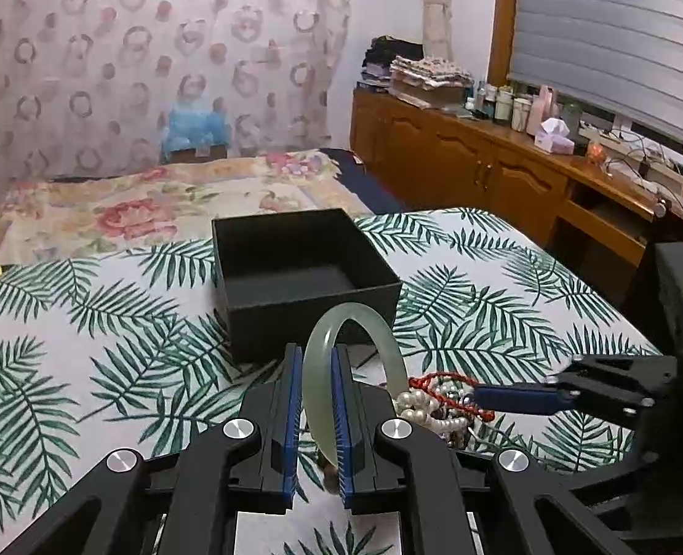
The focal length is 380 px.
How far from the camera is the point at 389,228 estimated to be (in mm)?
463

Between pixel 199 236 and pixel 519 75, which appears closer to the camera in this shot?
pixel 199 236

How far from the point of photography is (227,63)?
1763 millimetres

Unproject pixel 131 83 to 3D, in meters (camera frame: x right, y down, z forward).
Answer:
(-1.091, -1.012, 1.572)

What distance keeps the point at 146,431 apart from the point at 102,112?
201.6 cm

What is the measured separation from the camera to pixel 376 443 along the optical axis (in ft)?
0.26

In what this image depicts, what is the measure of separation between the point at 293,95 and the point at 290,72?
13.9 centimetres

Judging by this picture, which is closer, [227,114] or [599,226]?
[599,226]

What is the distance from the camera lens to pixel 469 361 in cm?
29.5

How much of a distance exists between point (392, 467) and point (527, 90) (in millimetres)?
2108

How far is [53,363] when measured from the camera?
0.23 metres

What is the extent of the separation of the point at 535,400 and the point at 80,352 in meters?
0.32

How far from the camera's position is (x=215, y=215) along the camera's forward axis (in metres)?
1.07

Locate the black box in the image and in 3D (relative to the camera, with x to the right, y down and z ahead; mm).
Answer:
(306,274), at (-35, -3, 370)

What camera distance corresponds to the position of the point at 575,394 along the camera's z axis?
0.18m

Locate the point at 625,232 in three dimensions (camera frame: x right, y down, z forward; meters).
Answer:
(0.916, -0.130, 0.960)

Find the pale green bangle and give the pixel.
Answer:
(355, 354)

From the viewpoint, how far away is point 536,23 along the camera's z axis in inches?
55.35

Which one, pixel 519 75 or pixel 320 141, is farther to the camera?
pixel 320 141
